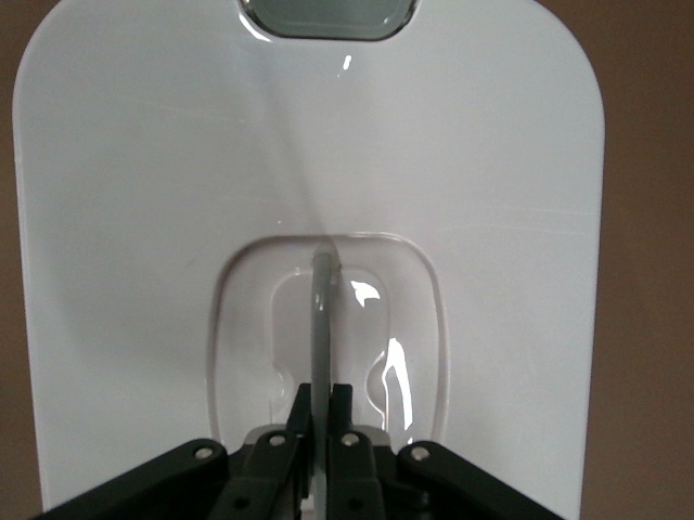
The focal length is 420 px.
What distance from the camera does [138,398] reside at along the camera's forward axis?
168 mm

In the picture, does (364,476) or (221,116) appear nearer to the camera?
(364,476)

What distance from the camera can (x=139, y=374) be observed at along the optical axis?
16.8 centimetres

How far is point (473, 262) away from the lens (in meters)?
0.18

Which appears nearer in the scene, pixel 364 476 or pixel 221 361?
pixel 364 476

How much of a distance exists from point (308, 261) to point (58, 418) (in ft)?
0.38

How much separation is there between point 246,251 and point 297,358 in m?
0.05

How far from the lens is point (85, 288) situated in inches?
6.42

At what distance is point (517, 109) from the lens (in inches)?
6.65

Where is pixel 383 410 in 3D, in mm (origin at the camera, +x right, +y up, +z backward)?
(14, -63, -181)

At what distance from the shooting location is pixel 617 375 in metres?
0.33

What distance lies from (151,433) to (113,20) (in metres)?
0.16

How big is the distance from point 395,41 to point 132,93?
10.2 centimetres

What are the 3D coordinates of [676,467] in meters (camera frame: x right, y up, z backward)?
(0.262, -0.164, -0.337)

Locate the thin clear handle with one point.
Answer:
(321, 325)

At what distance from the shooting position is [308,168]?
0.17 metres

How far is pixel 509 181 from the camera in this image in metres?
0.17
